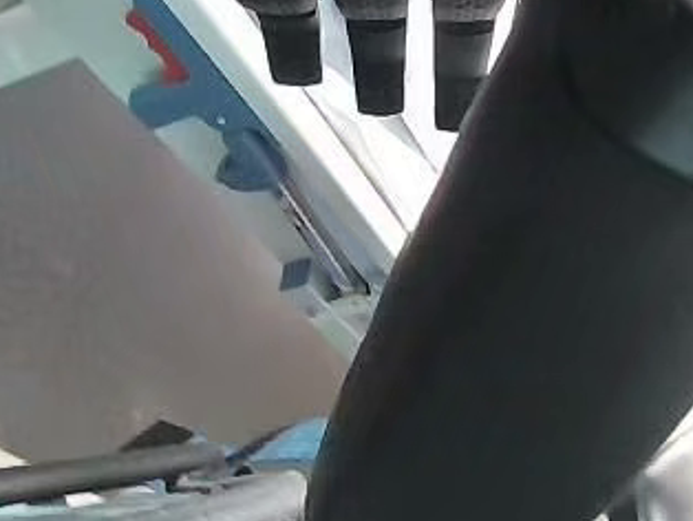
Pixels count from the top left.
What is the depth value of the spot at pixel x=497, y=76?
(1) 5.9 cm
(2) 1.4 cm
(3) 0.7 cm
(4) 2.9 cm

(1)

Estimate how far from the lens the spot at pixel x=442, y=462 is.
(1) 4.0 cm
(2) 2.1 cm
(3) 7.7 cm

(3)

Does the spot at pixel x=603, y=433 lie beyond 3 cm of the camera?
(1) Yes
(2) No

(1)

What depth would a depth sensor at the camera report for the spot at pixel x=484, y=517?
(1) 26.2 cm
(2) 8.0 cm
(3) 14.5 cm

(2)

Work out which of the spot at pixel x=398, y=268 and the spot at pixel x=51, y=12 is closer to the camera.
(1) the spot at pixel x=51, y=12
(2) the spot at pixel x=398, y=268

(2)

